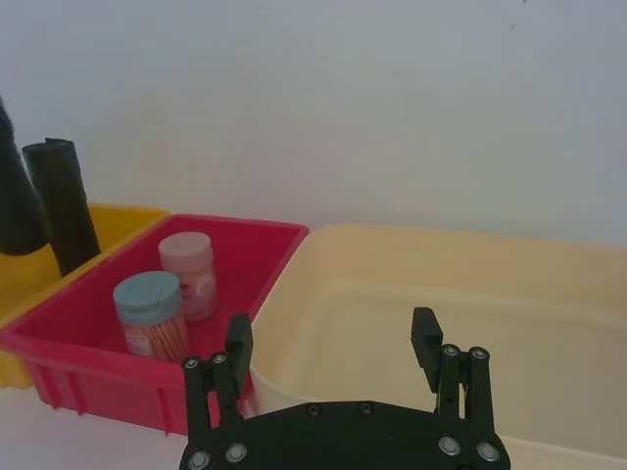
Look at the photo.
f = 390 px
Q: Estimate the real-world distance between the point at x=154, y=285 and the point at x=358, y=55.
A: ~13.4 inches.
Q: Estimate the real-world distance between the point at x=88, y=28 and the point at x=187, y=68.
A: ~5.8 inches.
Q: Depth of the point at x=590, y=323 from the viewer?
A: ~15.4 inches.
